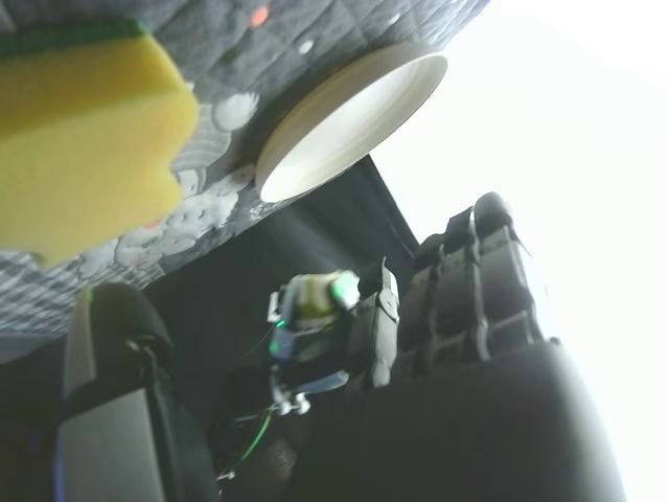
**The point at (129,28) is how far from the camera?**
About 90 mm

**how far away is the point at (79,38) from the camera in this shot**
About 83 mm

